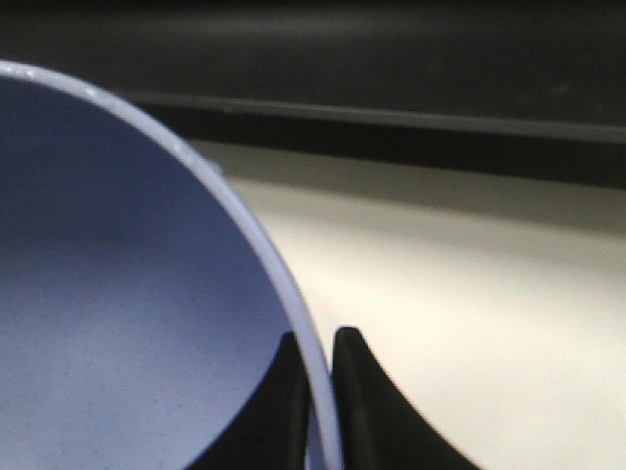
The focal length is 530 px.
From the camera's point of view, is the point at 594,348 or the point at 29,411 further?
the point at 594,348

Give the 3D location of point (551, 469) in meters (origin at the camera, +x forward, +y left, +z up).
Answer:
(0.326, -0.144, -0.142)

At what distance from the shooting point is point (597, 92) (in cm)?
26.2

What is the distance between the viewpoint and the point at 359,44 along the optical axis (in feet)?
1.063

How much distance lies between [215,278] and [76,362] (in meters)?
0.051

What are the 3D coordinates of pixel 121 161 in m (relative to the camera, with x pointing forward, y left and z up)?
(0.140, 0.050, 0.019)

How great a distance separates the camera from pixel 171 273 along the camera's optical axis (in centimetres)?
16.0

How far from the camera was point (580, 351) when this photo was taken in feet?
1.025

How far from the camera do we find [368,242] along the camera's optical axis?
0.362 metres

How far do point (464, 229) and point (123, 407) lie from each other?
0.236 meters

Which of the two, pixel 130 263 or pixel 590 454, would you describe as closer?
pixel 130 263

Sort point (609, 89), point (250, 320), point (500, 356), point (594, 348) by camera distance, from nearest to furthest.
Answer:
point (250, 320), point (609, 89), point (594, 348), point (500, 356)

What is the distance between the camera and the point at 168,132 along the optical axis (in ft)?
0.363

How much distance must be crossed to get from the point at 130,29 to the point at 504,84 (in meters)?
0.270

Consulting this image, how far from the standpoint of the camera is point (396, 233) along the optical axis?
13.89 inches

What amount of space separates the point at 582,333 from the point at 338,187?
176mm

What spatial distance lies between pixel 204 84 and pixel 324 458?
0.976 feet

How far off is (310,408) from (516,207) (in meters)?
0.261

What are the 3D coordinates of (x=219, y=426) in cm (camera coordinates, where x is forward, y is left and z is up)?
(15.6, 2.7, -5.5)

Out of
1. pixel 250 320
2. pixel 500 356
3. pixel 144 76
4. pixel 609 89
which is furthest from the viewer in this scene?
pixel 144 76

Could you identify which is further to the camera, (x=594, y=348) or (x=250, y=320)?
(x=594, y=348)

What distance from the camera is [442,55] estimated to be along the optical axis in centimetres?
30.2

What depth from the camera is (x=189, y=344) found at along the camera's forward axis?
16.0 centimetres
